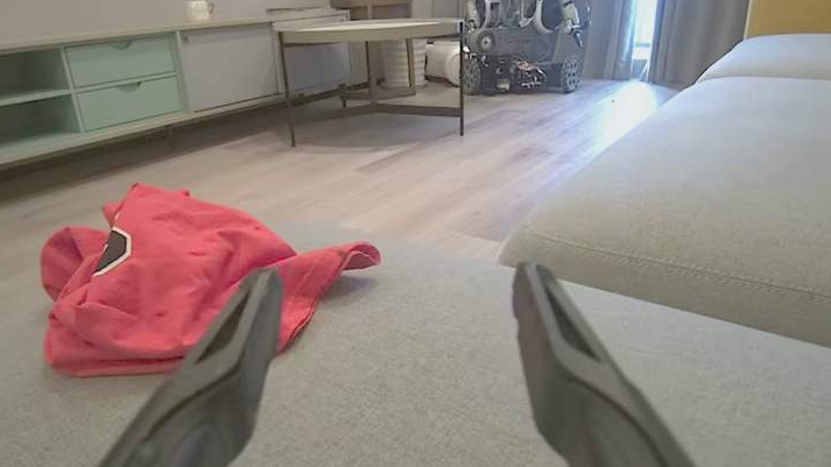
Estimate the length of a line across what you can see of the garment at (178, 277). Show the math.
Real span ≈ 23.6 cm
Endpoints: (42, 282), (342, 273)
Apparent span = √((342 − 42)² + (282 − 273)²) = 300 px
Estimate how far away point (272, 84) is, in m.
2.67
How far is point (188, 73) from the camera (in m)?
2.29
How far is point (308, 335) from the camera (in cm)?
37.4
